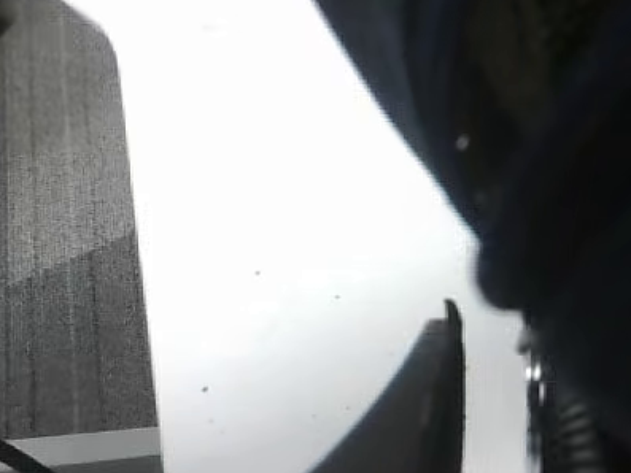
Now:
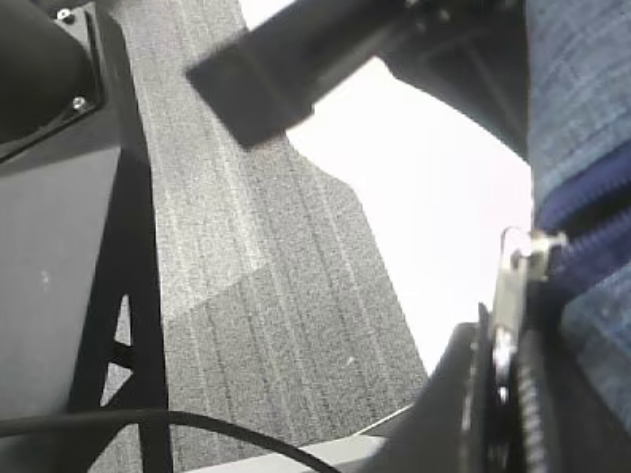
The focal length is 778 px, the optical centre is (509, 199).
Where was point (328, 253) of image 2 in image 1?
hidden
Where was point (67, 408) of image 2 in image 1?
out of view
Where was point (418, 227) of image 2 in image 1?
[194, 101]
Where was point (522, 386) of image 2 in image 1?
on the gripper
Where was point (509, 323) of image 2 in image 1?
moved
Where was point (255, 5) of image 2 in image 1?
out of view
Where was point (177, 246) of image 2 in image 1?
[68, 188]
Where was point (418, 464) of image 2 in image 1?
on the gripper
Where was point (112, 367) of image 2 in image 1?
out of view
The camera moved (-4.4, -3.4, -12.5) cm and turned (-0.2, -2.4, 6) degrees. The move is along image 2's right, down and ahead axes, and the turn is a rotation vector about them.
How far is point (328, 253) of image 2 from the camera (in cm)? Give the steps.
In image 1: hidden, so can't triangulate
Depth ≈ 122.4 cm
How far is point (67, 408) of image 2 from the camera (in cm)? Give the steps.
In image 1: out of view, so can't triangulate
Depth ≈ 40.3 cm
